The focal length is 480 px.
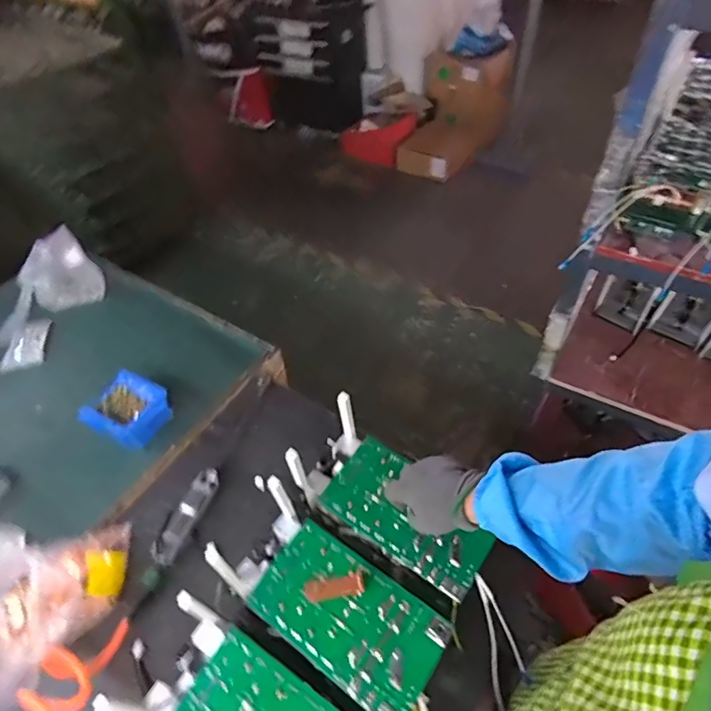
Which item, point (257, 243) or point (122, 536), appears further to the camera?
point (257, 243)

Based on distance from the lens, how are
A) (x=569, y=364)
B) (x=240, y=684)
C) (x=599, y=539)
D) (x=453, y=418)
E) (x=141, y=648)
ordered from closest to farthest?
(x=599, y=539) → (x=240, y=684) → (x=141, y=648) → (x=569, y=364) → (x=453, y=418)

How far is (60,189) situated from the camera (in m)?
2.125

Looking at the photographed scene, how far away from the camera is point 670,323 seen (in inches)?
47.75

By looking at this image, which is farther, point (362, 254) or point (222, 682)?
point (362, 254)

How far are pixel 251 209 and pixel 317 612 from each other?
2221mm

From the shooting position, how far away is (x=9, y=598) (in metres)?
0.709

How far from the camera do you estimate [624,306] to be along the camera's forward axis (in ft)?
4.035

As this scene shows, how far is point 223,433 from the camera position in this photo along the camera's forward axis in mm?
903

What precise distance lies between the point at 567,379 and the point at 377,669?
0.863 meters

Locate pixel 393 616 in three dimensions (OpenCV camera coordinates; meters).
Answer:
(0.046, 0.309, 0.566)

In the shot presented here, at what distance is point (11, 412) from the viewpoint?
0.973 m

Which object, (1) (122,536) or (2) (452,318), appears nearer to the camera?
(1) (122,536)

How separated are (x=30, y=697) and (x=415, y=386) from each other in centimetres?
153.3

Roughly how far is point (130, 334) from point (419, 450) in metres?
1.117

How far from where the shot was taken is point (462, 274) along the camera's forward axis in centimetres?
227.9

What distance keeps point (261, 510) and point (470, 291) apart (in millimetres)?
1755

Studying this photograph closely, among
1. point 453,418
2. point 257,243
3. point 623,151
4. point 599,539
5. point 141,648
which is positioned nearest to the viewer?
point 599,539

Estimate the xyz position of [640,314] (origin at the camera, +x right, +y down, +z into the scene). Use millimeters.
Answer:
(730, -106, 1224)

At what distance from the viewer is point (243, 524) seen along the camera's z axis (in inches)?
31.47

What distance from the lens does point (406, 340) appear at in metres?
2.195

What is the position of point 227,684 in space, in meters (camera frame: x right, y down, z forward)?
(-0.143, 0.368, 0.535)

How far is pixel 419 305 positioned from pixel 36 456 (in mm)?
1592
